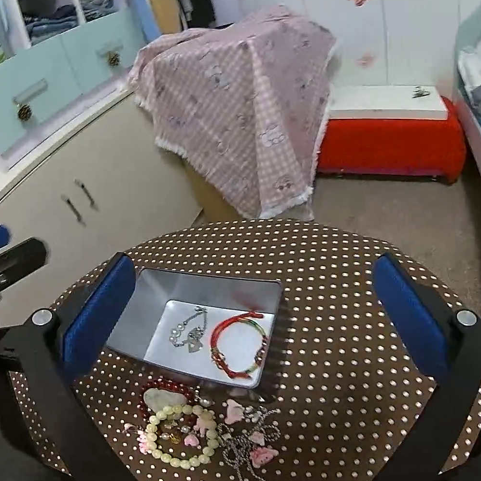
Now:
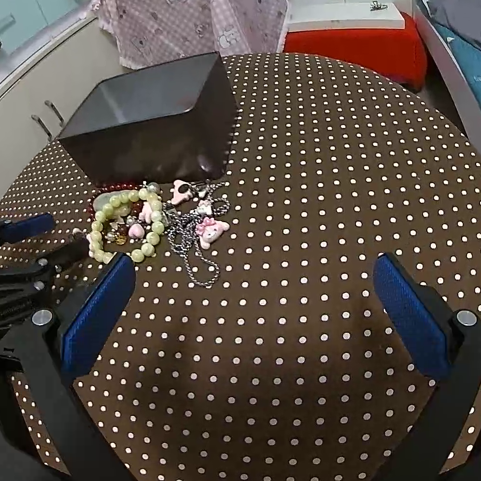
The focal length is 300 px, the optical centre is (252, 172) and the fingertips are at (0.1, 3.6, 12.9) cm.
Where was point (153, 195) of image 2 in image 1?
[207, 413]
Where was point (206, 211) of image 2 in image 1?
[258, 441]
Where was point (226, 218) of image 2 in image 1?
[276, 445]
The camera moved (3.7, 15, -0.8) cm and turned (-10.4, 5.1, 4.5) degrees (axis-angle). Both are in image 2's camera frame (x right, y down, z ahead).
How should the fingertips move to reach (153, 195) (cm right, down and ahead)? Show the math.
In image 1: (207, 413)
Lens distortion: too large to triangulate
Estimated depth: about 22.6 cm
Right of the camera: about -7.8 cm
Down from the camera: about 1.8 cm
From the fingertips = (right, down, depth) - fingertips = (-7.8, 1.8, 22.6) - (0.1, 3.6, 12.9) = (-7.9, -1.8, 9.7) cm
Between the fingers? no
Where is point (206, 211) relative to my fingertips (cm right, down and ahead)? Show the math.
In image 1: (258, 441)
Lens distortion: too large to triangulate
Estimated depth: about 20.6 cm
Right of the camera = (x - centre x) * depth / focal length = (206 - 252) * 20.6 / 300 = -3.2 cm
Down from the camera = (y - centre y) * depth / focal length = (211 - 172) * 20.6 / 300 = 2.7 cm
From the fingertips = (right, down, depth) - fingertips = (-3.2, 2.7, 20.6) - (0.1, 3.6, 12.9) = (-3.3, -0.9, 7.7) cm
Between the fingers? no
